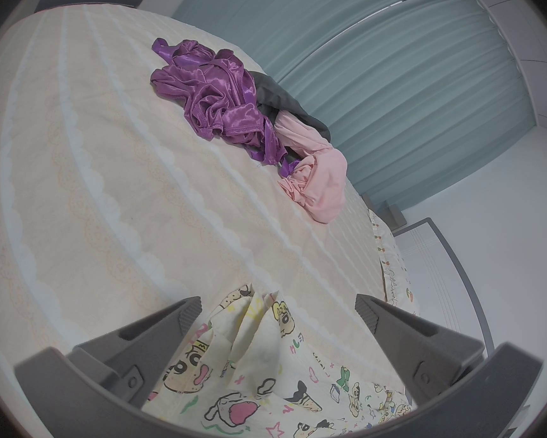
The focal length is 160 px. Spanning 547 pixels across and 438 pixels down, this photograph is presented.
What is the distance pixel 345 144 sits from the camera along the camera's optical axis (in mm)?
1260

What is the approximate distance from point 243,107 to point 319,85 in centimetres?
128.2

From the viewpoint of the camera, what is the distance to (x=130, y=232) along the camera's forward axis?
103mm

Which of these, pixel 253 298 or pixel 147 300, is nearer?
pixel 147 300

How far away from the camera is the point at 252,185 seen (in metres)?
0.242

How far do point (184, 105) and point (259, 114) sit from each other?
12.1 cm

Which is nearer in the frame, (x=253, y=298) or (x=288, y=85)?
(x=253, y=298)

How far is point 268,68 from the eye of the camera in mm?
1076

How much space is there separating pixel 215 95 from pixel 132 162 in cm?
17.0

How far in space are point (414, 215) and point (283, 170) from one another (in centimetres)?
153.6

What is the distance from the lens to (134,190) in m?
0.117

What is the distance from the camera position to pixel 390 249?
0.749 meters

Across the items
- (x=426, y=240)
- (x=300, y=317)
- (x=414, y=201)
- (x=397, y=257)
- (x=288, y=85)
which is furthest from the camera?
(x=414, y=201)

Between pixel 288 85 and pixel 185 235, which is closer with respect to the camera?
pixel 185 235

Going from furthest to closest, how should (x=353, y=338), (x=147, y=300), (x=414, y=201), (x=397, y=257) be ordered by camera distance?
(x=414, y=201) > (x=397, y=257) > (x=353, y=338) > (x=147, y=300)

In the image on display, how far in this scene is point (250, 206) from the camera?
220 millimetres

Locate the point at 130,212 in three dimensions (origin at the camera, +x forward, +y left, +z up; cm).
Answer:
(10.9, 11.6, 0.5)

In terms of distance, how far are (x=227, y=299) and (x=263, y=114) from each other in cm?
30.0

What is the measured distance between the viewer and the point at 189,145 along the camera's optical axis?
185 millimetres

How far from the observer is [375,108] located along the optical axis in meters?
1.017

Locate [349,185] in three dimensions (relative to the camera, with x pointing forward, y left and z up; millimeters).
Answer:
(1006, -495, 220)

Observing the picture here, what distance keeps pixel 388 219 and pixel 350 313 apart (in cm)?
137.6

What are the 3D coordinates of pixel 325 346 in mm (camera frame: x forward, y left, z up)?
(200, -76, -189)
